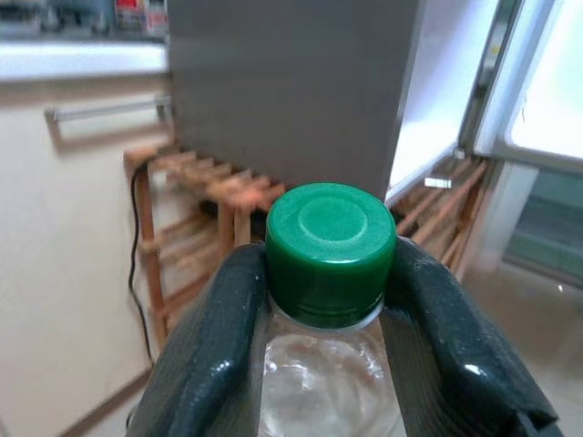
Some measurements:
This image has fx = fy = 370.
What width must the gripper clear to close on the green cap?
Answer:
1.0 in.
